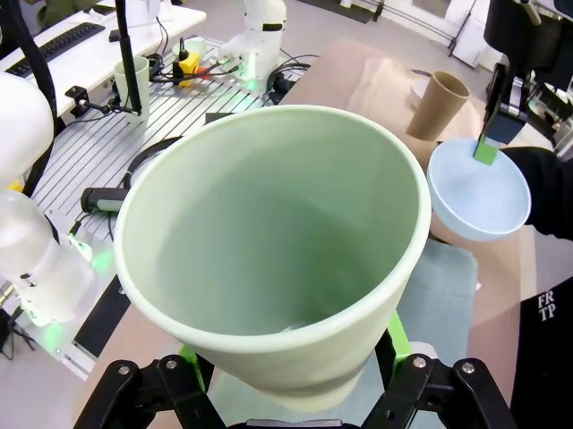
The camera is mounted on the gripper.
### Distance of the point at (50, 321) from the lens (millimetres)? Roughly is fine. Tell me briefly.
The distance from the camera to the point at (50, 321) is 438 millimetres.

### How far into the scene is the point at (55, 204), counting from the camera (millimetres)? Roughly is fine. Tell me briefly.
The camera is separated from the point at (55, 204) by 585 millimetres.

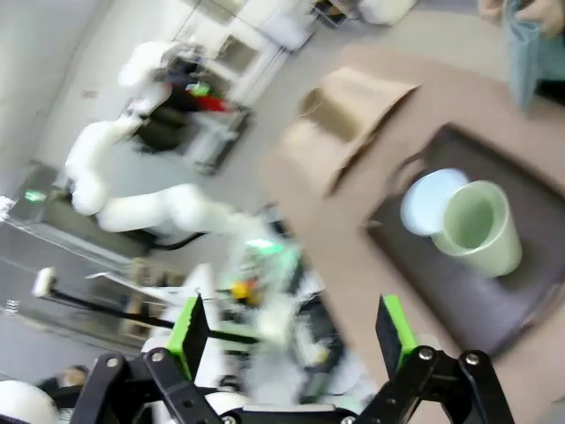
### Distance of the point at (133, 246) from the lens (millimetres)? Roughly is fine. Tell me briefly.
The distance from the camera to the point at (133, 246) is 4749 millimetres.

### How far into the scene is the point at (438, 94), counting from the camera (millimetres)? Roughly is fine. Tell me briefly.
The camera is separated from the point at (438, 94) by 645 millimetres.

